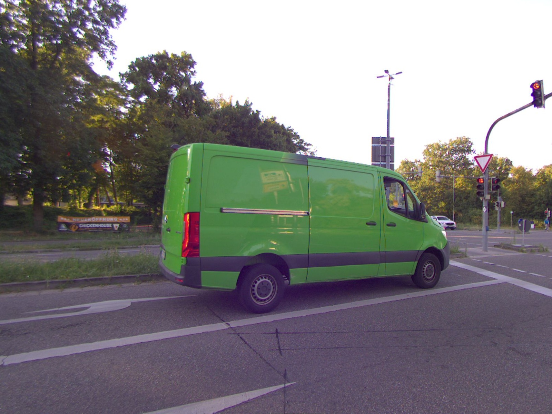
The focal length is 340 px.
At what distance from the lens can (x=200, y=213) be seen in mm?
4589

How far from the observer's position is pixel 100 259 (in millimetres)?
7527

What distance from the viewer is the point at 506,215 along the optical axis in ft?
191

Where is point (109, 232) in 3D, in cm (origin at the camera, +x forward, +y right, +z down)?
(2117, -997, 147)

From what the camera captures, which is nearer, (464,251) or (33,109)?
(464,251)

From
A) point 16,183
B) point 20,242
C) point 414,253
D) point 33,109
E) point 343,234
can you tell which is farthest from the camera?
point 16,183

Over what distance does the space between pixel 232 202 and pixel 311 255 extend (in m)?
1.49

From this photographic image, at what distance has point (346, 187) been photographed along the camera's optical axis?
5.73 metres

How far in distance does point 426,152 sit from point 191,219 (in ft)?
267

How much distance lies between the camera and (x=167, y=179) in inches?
199

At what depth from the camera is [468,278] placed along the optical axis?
289 inches

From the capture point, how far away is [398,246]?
20.4 feet

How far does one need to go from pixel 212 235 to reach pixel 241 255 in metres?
0.50

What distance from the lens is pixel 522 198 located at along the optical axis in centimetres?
6074

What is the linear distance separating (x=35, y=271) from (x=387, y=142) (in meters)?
30.2

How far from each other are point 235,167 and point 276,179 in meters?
0.67

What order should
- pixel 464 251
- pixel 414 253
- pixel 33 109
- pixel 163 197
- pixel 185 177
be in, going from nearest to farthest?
pixel 185 177 → pixel 163 197 → pixel 414 253 → pixel 464 251 → pixel 33 109

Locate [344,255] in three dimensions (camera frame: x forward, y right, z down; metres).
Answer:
(5.57, 1.14, 0.77)

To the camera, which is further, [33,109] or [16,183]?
[16,183]

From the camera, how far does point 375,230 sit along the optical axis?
597 centimetres

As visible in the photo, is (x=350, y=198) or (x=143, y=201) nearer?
(x=350, y=198)

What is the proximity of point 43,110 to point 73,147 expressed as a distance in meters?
2.46

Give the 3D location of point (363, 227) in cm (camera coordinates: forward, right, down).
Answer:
(588, 154, 34)
